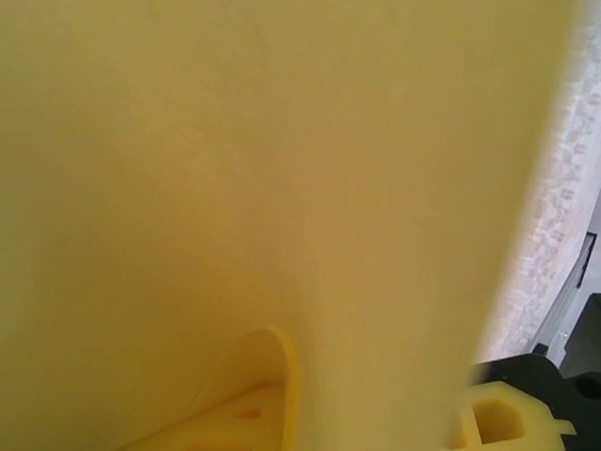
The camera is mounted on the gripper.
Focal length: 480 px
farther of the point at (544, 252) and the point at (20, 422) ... point at (544, 252)
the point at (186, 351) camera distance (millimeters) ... 71
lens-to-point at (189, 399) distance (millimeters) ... 74
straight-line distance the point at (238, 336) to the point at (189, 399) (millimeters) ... 12
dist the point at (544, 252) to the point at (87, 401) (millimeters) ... 329
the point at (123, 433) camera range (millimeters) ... 66
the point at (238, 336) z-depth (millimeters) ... 77
